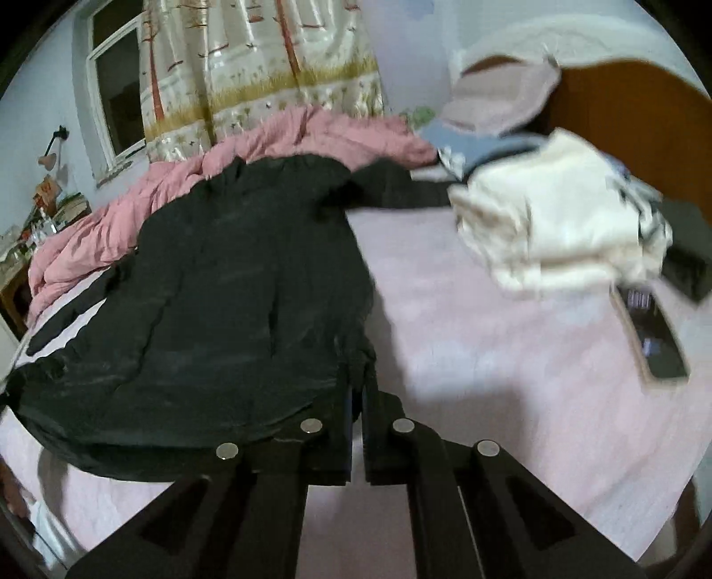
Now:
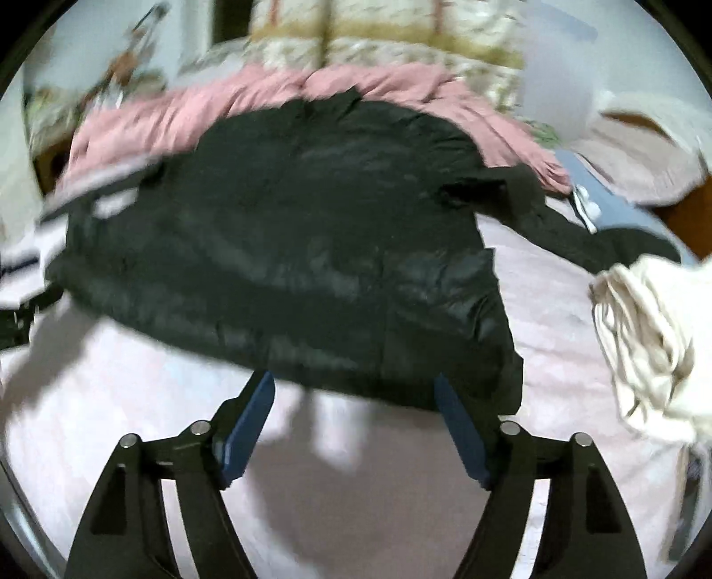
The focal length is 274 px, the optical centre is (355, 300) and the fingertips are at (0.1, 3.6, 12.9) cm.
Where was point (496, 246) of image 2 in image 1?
[365, 231]
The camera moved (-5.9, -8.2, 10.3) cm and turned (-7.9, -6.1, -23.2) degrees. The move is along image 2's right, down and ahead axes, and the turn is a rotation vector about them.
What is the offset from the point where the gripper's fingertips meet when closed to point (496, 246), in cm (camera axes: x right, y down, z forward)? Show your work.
In image 1: (365, 231)
Lens distortion: too large to triangulate
Depth ≈ 29.6 cm
Right of the camera ≈ 17.1 cm
Down from the camera ≈ -6.5 cm
Offset = (right, down, depth) - fingertips = (17.1, -6.5, 29.6) - (0.1, 3.6, 12.9) = (17.0, -10.1, 16.7) cm
Between the fingers? no
